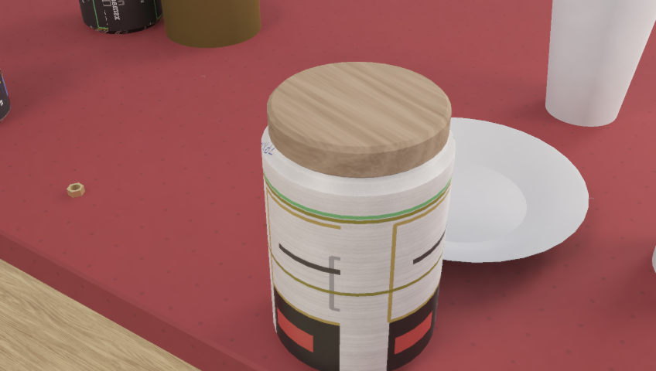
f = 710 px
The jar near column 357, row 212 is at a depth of 28.8 centimetres.
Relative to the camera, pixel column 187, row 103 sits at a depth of 58.5 centimetres.
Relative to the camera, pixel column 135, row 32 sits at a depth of 70.3 centimetres.
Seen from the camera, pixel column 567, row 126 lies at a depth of 55.2 centimetres.
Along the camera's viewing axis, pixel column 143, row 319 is 40.1 centimetres out.
